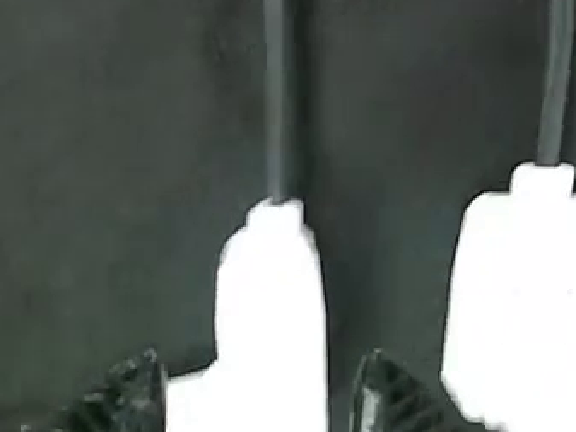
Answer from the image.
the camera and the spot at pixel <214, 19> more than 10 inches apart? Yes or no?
No.
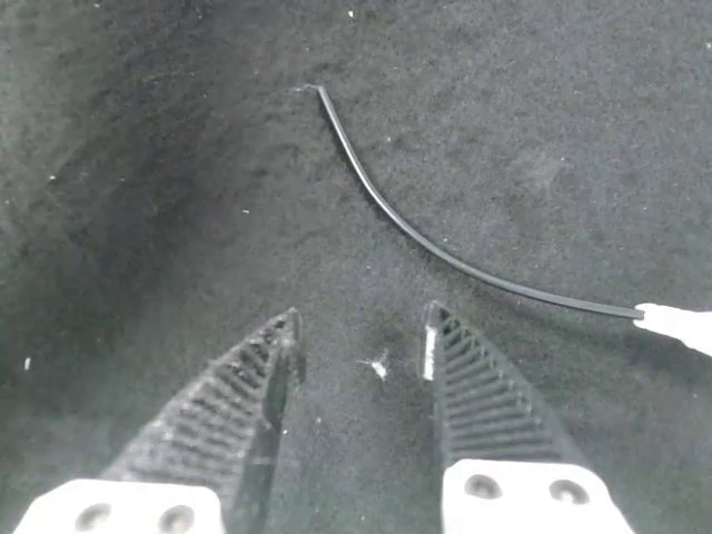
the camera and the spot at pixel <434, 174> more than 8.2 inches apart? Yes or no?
No.
